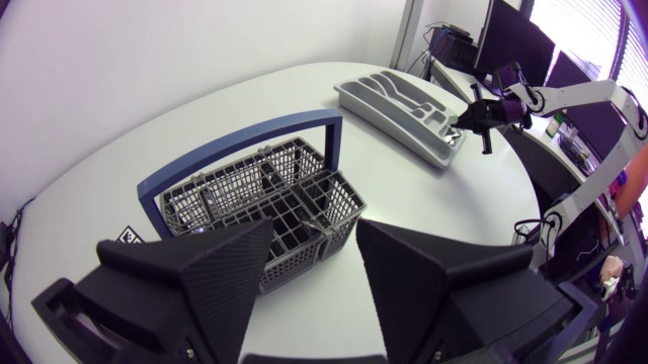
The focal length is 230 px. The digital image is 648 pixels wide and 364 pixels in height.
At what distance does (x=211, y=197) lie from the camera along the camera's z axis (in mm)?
255

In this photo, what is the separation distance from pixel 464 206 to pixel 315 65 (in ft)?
2.331

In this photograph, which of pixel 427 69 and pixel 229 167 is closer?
pixel 229 167

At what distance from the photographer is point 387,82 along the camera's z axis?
68.9 centimetres

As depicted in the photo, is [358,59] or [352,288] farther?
[358,59]

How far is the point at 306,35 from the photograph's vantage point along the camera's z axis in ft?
2.517

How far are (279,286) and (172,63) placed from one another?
0.604 m

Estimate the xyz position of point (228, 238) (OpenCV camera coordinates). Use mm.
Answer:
(-27, 23, 65)

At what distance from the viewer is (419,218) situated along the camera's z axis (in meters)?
0.394

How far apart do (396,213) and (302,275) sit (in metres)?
0.204

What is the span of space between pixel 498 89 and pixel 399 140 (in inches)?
45.33

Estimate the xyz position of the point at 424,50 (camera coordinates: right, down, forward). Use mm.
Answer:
(773, -807, 1330)

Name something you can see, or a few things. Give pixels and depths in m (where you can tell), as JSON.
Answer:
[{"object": "blue handle", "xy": [244, 137], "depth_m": 0.179}, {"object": "grey basket", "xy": [254, 187]}]

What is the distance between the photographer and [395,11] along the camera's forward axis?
1.009 metres

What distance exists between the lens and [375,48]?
1.104 meters

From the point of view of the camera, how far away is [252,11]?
22.37 inches

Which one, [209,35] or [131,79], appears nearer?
[131,79]

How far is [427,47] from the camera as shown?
1325mm
